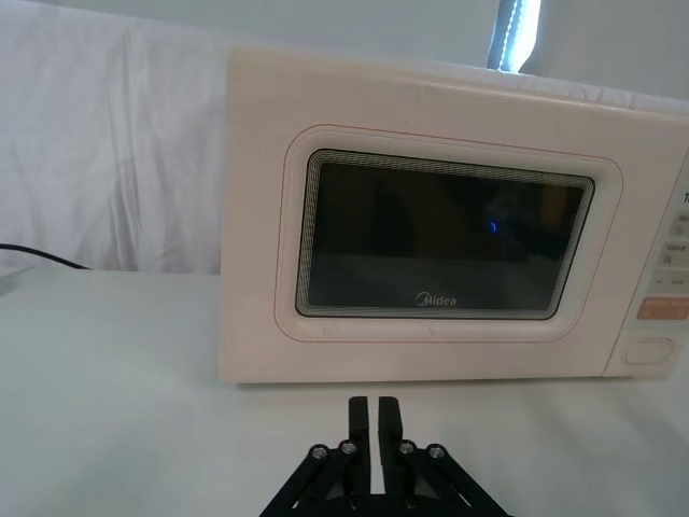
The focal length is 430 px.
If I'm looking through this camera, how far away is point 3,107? ~20.1 inches
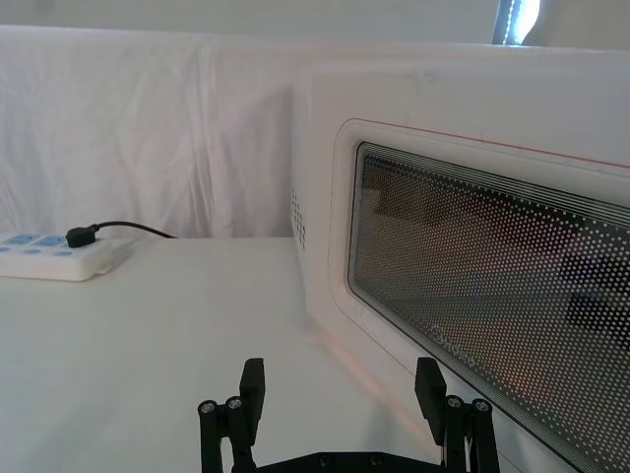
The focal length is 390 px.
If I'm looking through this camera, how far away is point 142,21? ~28.6 inches
